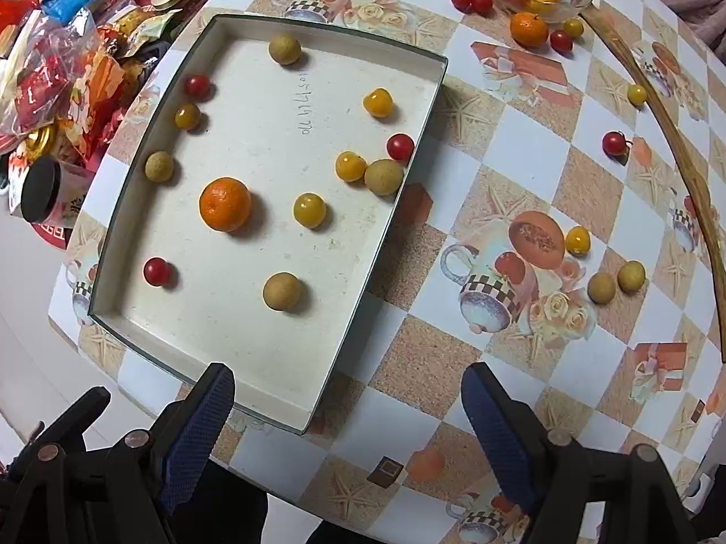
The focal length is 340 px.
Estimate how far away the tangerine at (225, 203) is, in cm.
23.1
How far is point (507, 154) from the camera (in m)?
0.238
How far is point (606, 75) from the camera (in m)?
0.225
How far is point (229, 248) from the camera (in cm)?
25.3
